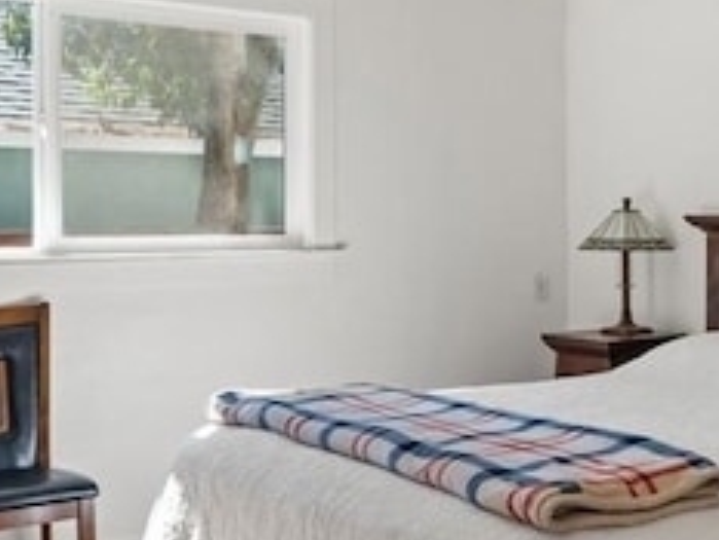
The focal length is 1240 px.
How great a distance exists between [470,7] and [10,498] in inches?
101

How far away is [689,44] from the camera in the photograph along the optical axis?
455 cm

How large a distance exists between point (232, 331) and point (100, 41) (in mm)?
1093

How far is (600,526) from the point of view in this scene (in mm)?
2097

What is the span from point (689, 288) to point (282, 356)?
5.05 ft

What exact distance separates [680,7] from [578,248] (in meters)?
1.12

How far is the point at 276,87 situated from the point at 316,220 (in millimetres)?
523

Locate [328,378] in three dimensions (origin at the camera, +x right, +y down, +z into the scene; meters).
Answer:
(-0.10, 0.41, 4.78)

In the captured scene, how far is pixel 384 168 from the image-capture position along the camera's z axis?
4854mm

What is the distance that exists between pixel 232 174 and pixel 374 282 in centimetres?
67

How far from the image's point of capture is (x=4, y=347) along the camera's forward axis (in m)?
4.04

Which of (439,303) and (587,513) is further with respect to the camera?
(439,303)

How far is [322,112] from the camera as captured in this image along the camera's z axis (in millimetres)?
4708

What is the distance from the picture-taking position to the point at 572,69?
5213mm

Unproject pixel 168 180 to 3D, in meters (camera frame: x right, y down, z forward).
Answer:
(-0.65, -0.32, 4.59)

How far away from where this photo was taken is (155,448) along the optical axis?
14.7ft

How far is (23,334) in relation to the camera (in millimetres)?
4070

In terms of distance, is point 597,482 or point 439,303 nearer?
point 597,482

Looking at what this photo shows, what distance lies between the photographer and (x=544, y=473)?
224cm

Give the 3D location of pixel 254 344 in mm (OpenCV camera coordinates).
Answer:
(-360, 265, 4621)
